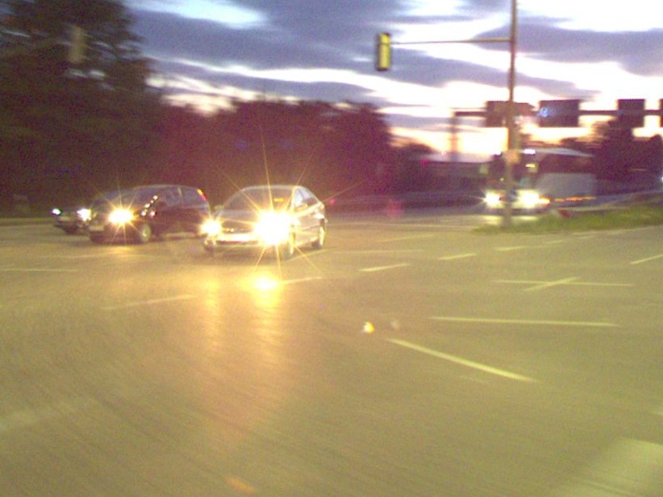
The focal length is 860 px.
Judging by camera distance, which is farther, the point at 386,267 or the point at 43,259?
the point at 43,259

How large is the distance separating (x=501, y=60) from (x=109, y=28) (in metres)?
24.0

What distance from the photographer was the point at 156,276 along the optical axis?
14.7 metres

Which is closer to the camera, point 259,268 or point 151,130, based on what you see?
point 259,268

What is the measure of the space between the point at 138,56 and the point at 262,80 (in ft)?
46.3

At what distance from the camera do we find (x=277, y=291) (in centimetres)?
1278

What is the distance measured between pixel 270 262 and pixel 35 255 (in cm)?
538

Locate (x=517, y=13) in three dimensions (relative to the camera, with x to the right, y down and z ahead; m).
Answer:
(6.09, -7.45, 27.24)

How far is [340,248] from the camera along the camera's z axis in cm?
2099

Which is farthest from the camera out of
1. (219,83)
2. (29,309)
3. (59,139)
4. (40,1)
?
(219,83)

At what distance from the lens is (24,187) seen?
45283mm

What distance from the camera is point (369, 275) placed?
14872 mm

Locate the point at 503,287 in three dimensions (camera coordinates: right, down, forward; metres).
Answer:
(2.62, 0.57, 13.06)

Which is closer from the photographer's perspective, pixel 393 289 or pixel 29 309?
pixel 29 309

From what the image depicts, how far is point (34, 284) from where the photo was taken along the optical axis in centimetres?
1344

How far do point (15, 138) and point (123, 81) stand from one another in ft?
22.1

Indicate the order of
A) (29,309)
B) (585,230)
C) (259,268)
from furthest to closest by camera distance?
(585,230)
(259,268)
(29,309)

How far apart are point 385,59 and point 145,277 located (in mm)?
17616

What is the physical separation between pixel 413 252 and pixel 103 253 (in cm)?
697

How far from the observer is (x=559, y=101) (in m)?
66.5

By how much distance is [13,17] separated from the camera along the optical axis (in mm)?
44520

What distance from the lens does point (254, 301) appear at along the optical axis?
11610 millimetres

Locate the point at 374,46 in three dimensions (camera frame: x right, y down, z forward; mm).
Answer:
(1563, -6964, 29999)
